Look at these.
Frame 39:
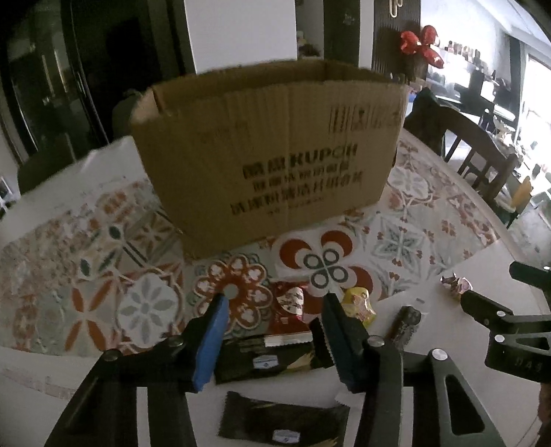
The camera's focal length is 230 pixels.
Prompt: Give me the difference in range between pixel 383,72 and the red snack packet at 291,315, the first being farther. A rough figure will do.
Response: The gap is 172 cm.

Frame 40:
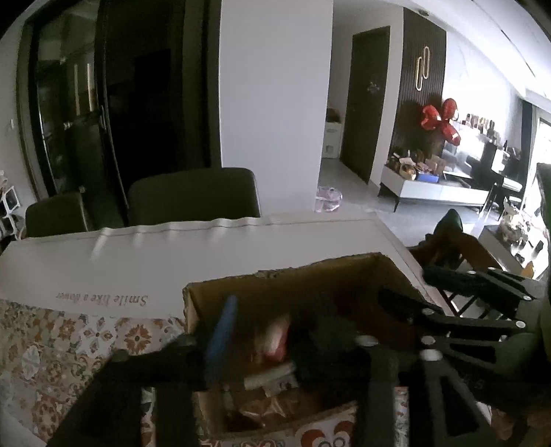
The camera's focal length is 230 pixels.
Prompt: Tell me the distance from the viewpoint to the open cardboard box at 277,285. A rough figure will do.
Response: The camera is 23 cm from the open cardboard box at 277,285.

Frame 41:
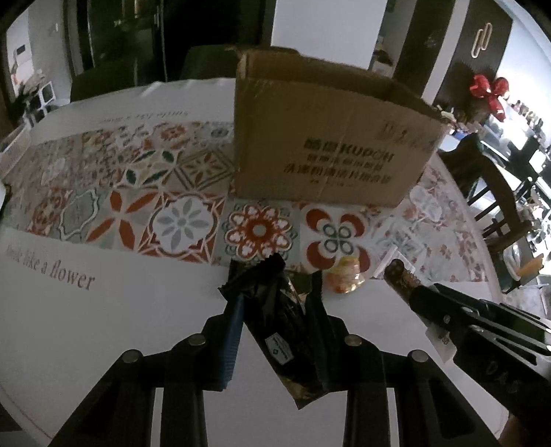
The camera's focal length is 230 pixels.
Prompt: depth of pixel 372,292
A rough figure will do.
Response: Around 22 cm.

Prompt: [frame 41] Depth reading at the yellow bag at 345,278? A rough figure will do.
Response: Somewhere near 21 cm.

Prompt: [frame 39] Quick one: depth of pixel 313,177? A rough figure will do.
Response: It's 19 cm away.

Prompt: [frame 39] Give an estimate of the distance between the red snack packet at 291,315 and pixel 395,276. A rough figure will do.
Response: 11 cm

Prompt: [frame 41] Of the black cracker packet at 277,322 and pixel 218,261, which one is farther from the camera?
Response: Probably pixel 218,261.

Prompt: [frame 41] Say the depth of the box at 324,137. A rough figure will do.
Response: Somewhere near 20 cm.

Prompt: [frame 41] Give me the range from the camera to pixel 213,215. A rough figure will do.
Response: It's 26 cm away.

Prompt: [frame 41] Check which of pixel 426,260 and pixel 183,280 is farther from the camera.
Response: That's pixel 426,260.

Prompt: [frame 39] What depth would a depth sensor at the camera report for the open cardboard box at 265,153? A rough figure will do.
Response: The depth is 16 cm.

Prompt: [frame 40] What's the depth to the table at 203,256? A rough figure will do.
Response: I'd say 46 cm.

